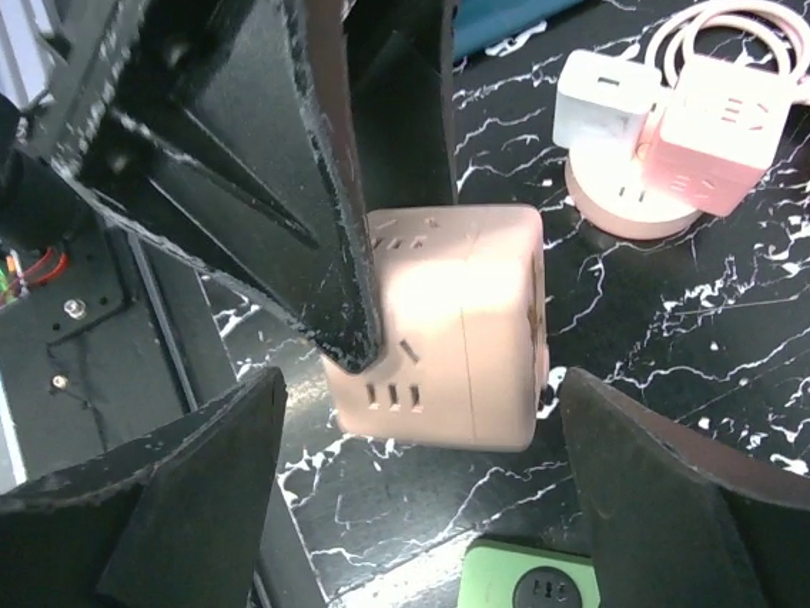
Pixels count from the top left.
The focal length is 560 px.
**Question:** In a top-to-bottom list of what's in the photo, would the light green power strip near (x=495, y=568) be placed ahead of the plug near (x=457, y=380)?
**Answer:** no

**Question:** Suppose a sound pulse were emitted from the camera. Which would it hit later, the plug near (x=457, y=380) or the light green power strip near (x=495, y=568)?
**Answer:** the light green power strip

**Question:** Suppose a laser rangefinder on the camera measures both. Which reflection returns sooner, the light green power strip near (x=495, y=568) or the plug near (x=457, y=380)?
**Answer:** the plug

